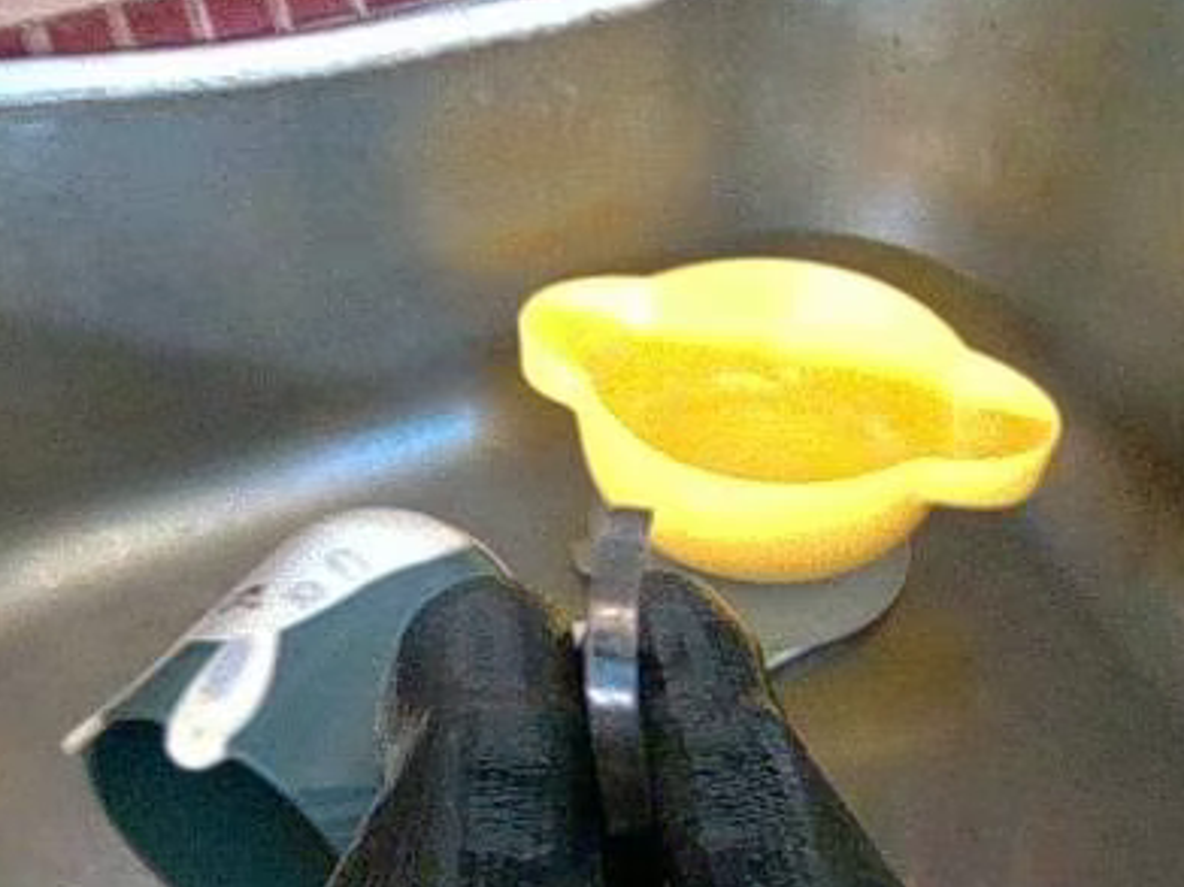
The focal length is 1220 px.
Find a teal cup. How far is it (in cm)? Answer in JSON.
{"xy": [258, 731], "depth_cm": 25.4}
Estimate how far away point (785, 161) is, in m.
0.36
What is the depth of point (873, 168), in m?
0.37
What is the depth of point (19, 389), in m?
0.33
